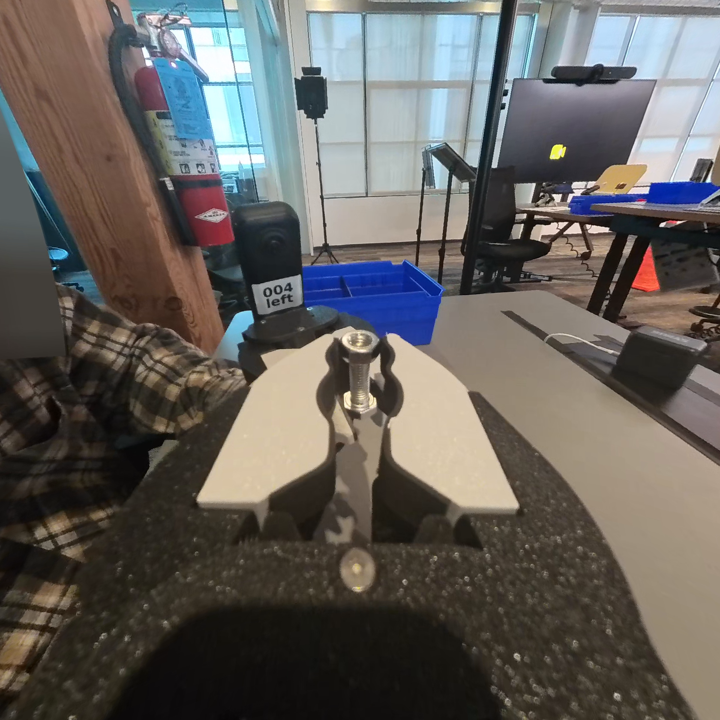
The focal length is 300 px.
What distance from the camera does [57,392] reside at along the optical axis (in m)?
0.29

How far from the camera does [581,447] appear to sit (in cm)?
33.1

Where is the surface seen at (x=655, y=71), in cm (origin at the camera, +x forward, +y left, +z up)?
(437.5, -428.2, 417.9)

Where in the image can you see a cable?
(582, 340)

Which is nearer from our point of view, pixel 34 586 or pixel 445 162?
pixel 34 586

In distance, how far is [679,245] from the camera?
203.7 centimetres

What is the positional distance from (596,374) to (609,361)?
0.05 m

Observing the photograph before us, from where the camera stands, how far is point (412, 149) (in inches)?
174.86

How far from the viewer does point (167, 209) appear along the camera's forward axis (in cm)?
62.5

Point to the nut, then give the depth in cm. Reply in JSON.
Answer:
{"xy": [360, 347], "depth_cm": 13.2}

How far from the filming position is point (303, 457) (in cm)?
7.2

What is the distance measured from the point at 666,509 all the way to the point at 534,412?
141 mm

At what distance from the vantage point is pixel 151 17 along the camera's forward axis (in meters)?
0.51

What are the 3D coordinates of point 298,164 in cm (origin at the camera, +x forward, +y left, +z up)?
(406.0, 82.9, 262.8)

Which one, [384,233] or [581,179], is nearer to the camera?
[581,179]

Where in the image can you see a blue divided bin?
(374,296)

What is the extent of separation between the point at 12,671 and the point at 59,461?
14.6 cm

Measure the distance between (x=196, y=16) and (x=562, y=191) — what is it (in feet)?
15.02

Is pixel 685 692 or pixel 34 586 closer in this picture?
pixel 685 692

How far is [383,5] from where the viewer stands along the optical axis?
3555mm
